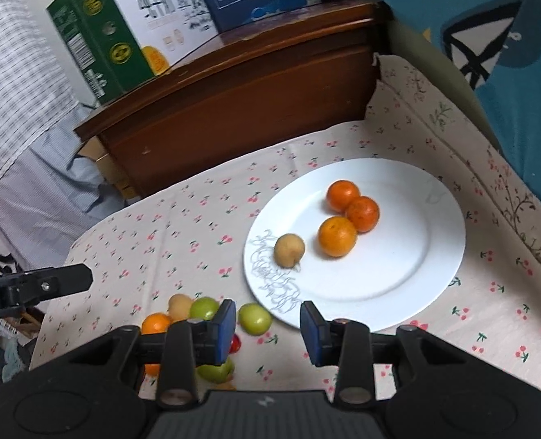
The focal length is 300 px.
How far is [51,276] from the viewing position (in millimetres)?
163

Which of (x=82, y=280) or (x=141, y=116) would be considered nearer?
(x=82, y=280)

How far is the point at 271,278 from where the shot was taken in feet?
0.866

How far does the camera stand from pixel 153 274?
344 mm

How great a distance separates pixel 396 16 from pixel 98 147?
684mm

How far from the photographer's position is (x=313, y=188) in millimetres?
335

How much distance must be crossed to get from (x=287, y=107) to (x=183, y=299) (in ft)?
0.960

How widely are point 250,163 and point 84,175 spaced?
43.9 centimetres

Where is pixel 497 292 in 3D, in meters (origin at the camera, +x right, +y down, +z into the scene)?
(0.175, 0.053, 0.181)

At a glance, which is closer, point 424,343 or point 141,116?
point 424,343

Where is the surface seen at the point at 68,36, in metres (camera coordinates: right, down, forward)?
(-0.289, -0.272, 0.310)

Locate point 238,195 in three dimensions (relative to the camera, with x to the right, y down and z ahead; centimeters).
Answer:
(-4.1, -3.1, 39.0)

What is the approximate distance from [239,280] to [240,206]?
110 mm

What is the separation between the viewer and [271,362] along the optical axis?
218 millimetres

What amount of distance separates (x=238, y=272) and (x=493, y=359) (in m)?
0.243

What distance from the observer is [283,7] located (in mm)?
478

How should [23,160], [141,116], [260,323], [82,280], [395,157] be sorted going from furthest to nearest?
1. [23,160]
2. [141,116]
3. [395,157]
4. [260,323]
5. [82,280]

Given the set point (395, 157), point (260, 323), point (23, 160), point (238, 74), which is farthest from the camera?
point (23, 160)

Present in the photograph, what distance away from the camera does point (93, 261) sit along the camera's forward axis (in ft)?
1.366

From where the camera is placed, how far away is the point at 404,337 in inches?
3.14

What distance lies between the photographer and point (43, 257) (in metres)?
0.624

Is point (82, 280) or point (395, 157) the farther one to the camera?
point (395, 157)

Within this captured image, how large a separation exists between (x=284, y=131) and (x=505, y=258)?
339mm
